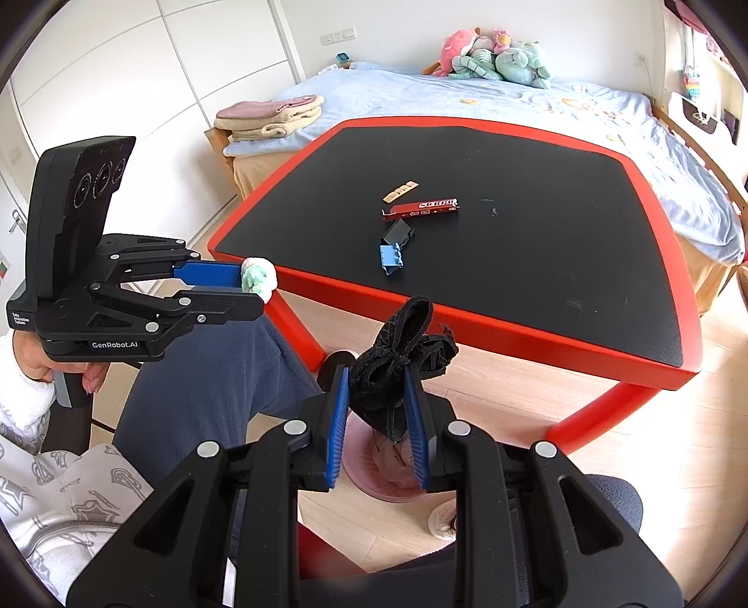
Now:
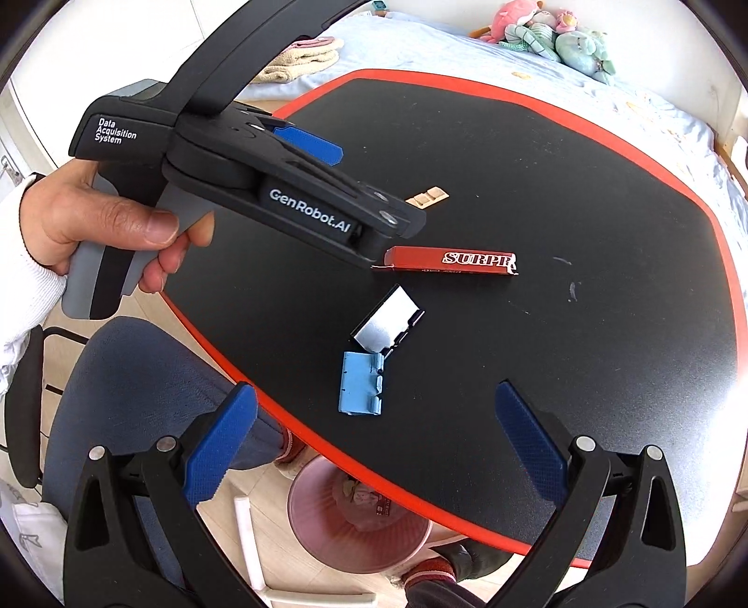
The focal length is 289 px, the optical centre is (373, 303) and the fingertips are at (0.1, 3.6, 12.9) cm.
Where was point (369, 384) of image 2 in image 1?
[395, 255]
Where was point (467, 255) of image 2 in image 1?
[431, 202]
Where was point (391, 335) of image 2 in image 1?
[400, 238]
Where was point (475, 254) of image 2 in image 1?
[435, 201]
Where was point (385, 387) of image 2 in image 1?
[402, 258]
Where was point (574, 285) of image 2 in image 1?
[495, 208]
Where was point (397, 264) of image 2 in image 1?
[396, 212]
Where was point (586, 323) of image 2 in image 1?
[506, 223]
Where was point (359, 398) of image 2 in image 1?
[391, 260]
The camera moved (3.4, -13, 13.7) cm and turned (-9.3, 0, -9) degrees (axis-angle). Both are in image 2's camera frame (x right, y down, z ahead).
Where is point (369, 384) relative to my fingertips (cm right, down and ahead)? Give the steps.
In image 1: (395, 255)
Lens distortion: small
With the camera's turn undone = (395, 255) rotated by (9.3, 0, 9) degrees = (407, 209)
Shift in y = 209 − 384 = -175 px
Pixels from centre = 209 − 303 = -94 px
Depth = (focal length × move down − pixels from centre × move ahead) ÷ shift = (289 × (-13) − (-94) × 13.7) ÷ (-175) = (-3757 − (-1287.8)) ÷ (-175) = -2469.2 ÷ (-175) = 14.1 cm
Right of the camera = (x − centre x) × depth ÷ focal length = (369 − 373) × 14.1 ÷ 289 = -0.2 cm
Down from the camera = (y − centre y) × depth ÷ focal length = (384 − 303) × 14.1 ÷ 289 = 4.0 cm
Offset = (right, down, depth) − fingertips = (-0.2, 4.0, 14.1) − (0.1, 3.6, 12.9) = (-0.3, 0.4, 1.2) cm
Between the fingers? maybe
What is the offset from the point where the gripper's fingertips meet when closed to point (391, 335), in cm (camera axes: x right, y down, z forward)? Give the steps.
In image 1: (400, 238)
Lens distortion: small
With the camera's turn undone = (400, 238) rotated by (9.3, 0, 9) degrees = (416, 192)
Shift in y = 192 − 335 = -143 px
Pixels from centre = 192 − 303 = -111 px
Depth = (focal length × move down − pixels from centre × move ahead) ÷ shift = (289 × (-13) − (-111) × 13.7) ÷ (-143) = (-3757 − (-1520.7)) ÷ (-143) = -2236.3 ÷ (-143) = 15.6 cm
Right of the camera = (x − centre x) × depth ÷ focal length = (391 − 373) × 15.6 ÷ 289 = 1.0 cm
Down from the camera = (y − centre y) × depth ÷ focal length = (335 − 303) × 15.6 ÷ 289 = 1.7 cm
Offset = (right, down, depth) − fingertips = (1.0, 1.7, 15.6) − (0.1, 3.6, 12.9) = (0.9, -1.9, 2.7) cm
Between the fingers? no
